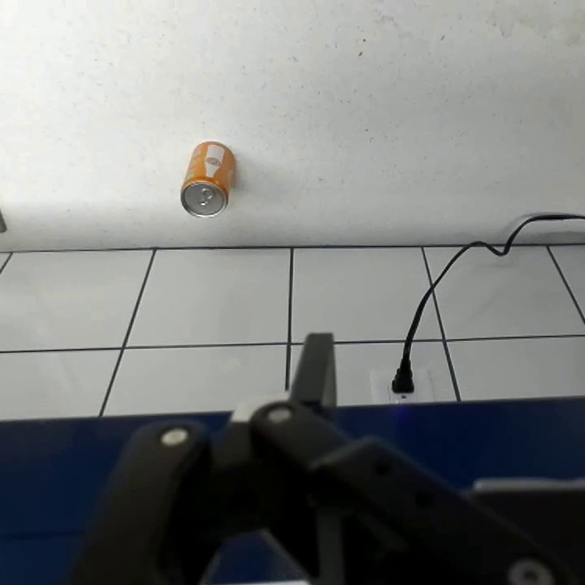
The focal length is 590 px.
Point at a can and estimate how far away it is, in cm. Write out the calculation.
Position in the image: (212, 163)
Endpoints: (186, 174), (230, 184)
Apparent span = √((230 − 186)² + (184 − 174)²) = 45 px
True span ≈ 5.3 cm
Distance = focal length × true span ÷ apparent span = 590 × 5.3 ÷ 45 = 69.5 cm
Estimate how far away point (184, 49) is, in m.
0.705
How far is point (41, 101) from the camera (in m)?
0.729
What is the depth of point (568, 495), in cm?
9.2
